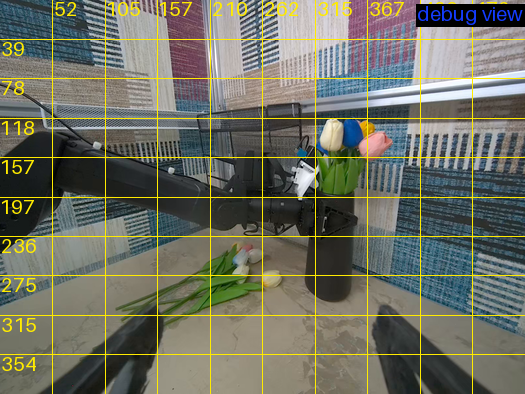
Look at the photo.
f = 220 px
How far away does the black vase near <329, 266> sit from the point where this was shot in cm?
44.5 centimeters

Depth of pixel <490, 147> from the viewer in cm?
37.1 centimeters

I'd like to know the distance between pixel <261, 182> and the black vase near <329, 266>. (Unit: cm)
21.4 centimeters

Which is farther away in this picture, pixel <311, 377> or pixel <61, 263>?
pixel <61, 263>

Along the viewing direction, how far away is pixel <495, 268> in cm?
39.6 centimeters

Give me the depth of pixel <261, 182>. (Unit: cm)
38.7 centimeters

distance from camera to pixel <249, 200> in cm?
38.3 centimeters

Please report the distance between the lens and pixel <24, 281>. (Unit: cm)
57.6 centimeters

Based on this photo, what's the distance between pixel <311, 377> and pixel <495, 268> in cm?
38.5 centimeters

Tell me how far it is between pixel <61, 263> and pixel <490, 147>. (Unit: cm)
100.4 centimeters

